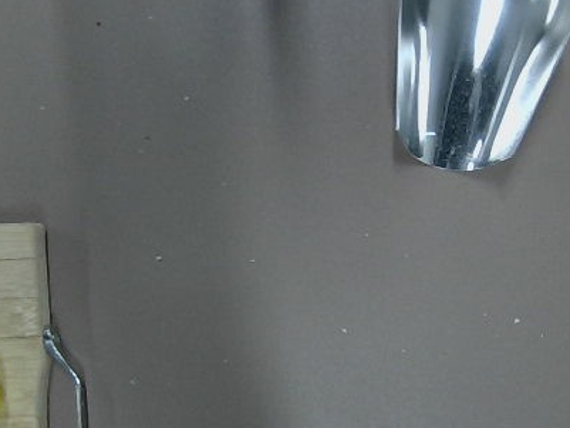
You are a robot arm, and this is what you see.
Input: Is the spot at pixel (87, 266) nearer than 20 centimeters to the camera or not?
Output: nope
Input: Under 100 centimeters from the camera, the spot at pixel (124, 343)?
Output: yep
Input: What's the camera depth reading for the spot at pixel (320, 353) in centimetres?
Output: 38.4
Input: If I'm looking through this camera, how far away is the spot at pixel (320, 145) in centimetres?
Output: 38.7
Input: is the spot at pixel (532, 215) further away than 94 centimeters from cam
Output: nope
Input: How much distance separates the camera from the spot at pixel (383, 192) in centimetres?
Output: 38.4
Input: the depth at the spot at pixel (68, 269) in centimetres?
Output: 39.3
